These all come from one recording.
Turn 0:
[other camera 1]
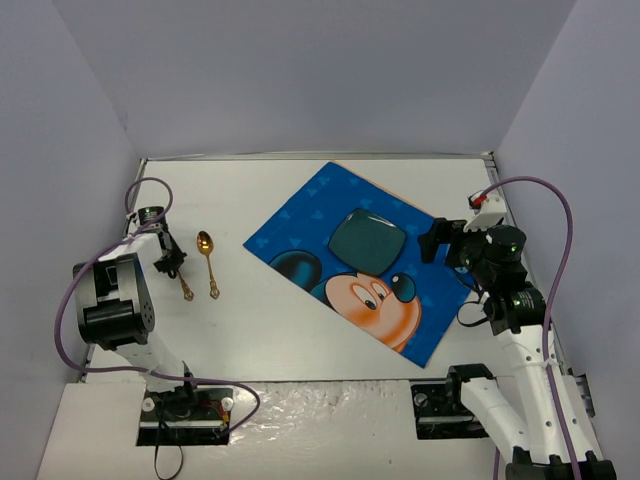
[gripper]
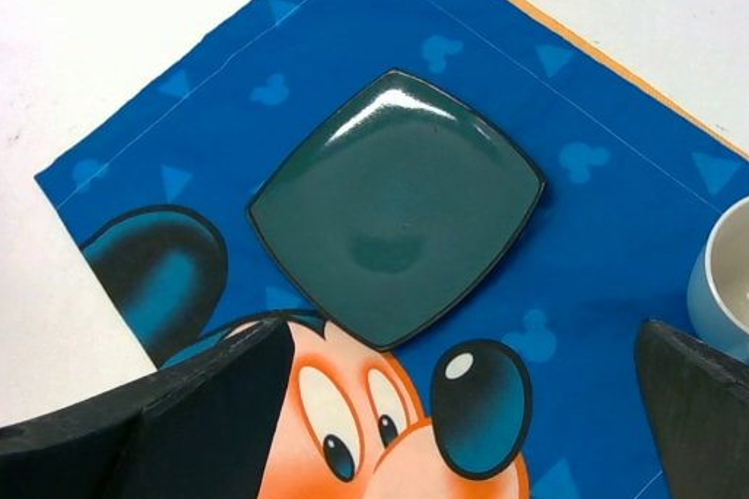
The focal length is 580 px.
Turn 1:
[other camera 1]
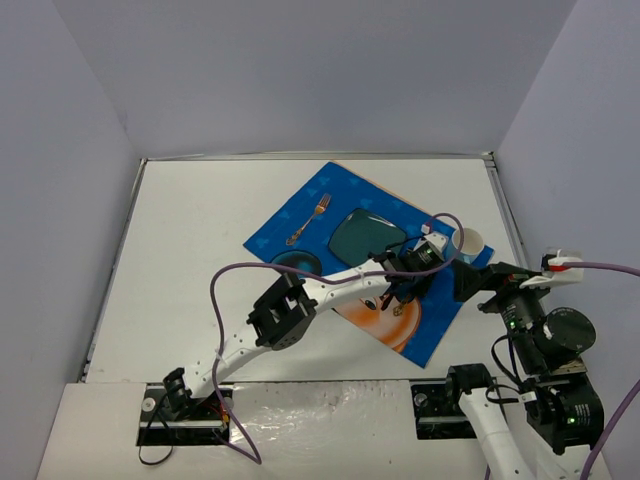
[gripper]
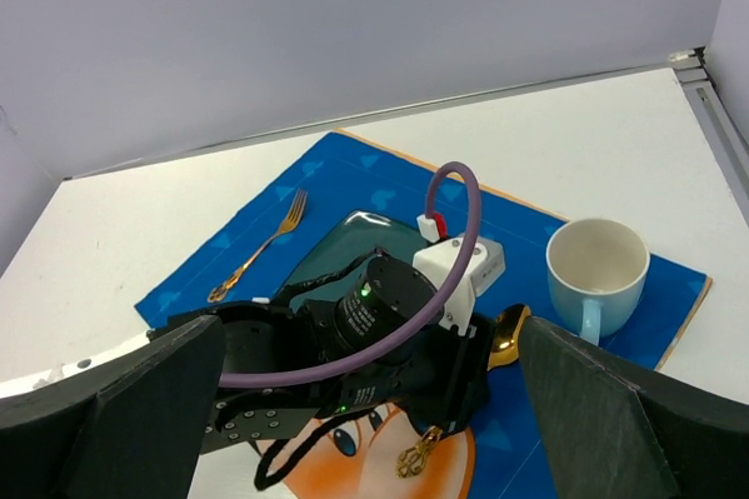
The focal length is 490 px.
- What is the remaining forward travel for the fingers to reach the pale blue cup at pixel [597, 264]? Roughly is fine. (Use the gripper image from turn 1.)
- For the fingertips to be even with the pale blue cup at pixel [597, 264], the arm must advance 22 centimeters.
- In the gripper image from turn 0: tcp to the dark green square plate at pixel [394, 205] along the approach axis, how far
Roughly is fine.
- Along the gripper's pointing direction, the dark green square plate at pixel [394, 205] lies ahead of the fingertips by 22 centimeters.
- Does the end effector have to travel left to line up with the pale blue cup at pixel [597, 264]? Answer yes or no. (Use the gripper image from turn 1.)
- no
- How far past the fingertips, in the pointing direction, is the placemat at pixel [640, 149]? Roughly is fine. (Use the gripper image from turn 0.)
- Ignoring sideways offset, the placemat at pixel [640, 149] is ahead of the fingertips along the gripper's pointing direction by 25 centimeters.
